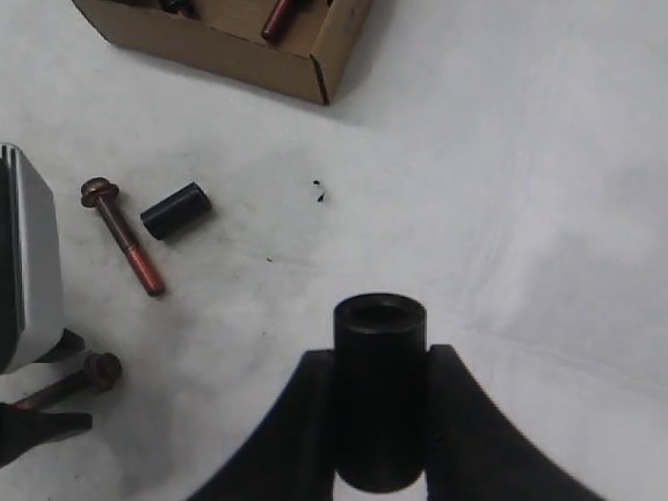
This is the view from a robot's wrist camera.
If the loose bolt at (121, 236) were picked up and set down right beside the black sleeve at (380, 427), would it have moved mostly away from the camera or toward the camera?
toward the camera
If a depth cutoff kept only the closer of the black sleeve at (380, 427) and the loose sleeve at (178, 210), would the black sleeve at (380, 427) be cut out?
no
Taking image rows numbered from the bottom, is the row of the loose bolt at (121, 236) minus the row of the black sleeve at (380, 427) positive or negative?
positive
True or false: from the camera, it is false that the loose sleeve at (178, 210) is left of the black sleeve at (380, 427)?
false
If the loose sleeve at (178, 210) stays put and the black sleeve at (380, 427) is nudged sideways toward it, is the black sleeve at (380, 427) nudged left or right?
left
